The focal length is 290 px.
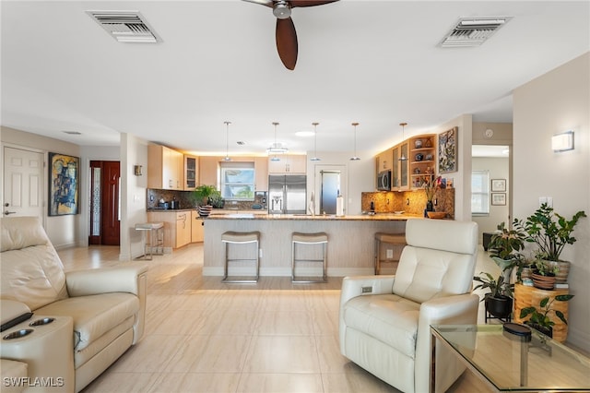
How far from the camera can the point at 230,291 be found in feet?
12.8

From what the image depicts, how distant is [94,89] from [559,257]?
5.16 m

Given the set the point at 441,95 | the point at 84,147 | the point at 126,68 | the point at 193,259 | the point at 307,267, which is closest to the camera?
the point at 126,68

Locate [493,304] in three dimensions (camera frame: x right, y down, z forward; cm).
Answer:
(193, 105, 281)

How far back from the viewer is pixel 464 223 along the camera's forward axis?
221 cm

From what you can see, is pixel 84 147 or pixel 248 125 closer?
pixel 248 125

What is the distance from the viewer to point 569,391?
123 centimetres

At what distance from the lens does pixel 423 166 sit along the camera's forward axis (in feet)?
17.8

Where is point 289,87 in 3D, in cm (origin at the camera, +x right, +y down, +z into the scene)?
(-7, -122, 323)

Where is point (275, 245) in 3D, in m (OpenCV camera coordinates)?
(-0.32, 0.79, 4.65)

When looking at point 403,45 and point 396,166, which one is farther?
point 396,166

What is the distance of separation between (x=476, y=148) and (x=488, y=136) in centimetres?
272

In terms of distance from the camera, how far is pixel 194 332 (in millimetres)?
2689

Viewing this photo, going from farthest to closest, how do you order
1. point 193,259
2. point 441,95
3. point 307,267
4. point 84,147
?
point 84,147, point 193,259, point 307,267, point 441,95

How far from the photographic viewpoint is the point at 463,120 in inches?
169

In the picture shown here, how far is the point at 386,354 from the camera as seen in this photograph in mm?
1865

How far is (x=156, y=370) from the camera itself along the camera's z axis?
6.86ft

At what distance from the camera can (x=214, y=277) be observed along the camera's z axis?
4.52m

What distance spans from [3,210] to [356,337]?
6649 mm

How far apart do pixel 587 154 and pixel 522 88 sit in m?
1.09

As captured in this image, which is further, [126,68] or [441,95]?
[441,95]

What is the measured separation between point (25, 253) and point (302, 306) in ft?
8.45

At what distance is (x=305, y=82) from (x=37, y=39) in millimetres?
2282
